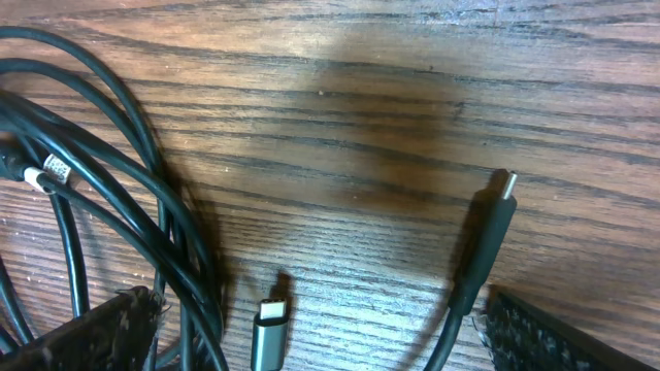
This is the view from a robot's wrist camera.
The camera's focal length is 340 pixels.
the grey connector @ (x=269, y=329) relative to gripper:
2 centimeters left / 2 centimeters down / 1 centimeter forward
